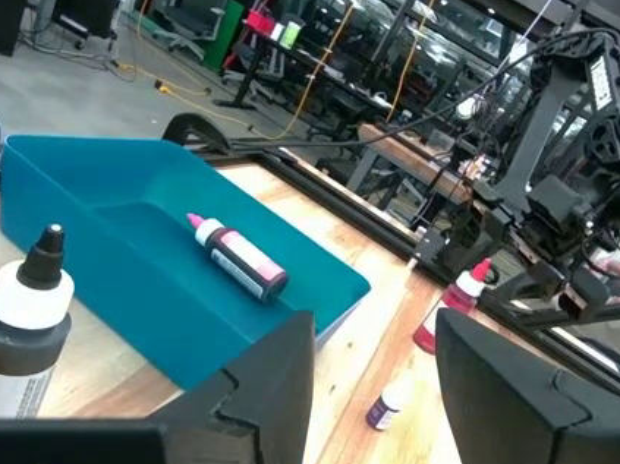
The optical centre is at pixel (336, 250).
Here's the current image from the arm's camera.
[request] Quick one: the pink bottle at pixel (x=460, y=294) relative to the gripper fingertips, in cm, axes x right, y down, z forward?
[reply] [12.5, 2.8, 40.2]
